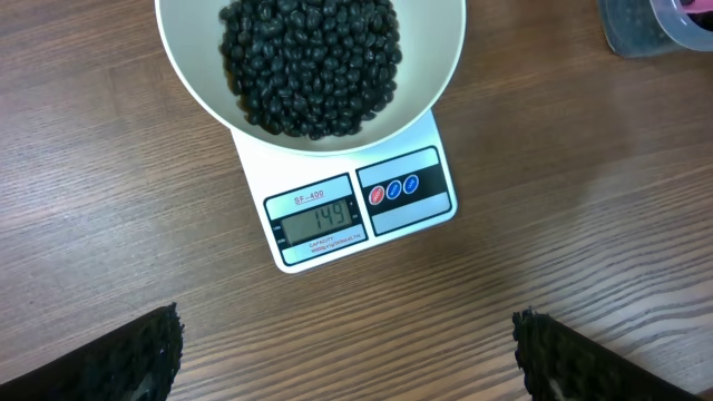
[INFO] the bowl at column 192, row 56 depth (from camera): 21 centimetres
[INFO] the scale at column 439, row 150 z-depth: 29 centimetres
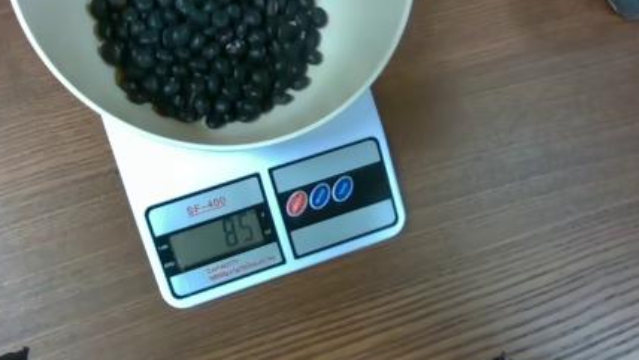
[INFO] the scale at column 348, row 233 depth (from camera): 29 centimetres
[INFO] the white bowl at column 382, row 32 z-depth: 22 centimetres
